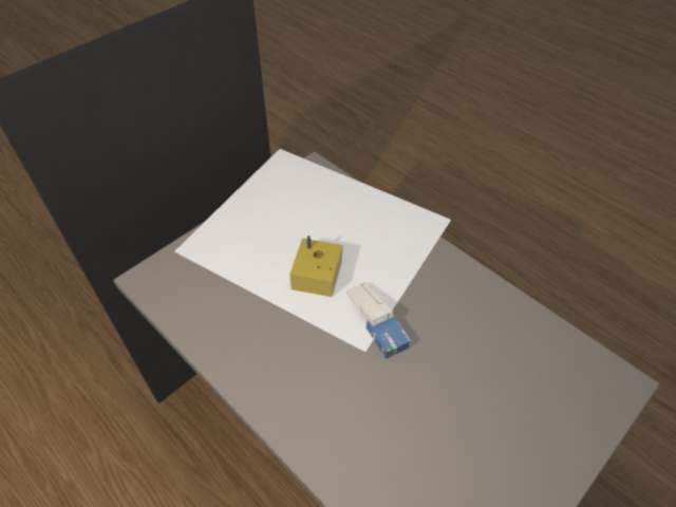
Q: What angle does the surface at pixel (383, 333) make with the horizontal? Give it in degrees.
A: 1°
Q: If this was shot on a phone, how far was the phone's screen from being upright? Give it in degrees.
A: 51°
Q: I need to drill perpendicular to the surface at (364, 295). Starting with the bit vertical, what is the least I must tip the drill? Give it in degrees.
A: 17°
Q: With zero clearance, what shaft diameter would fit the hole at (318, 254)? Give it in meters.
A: 0.023 meters
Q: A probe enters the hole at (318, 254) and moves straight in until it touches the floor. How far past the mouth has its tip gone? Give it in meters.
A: 0.018 meters
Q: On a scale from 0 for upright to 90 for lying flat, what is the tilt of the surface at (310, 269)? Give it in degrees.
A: 90°
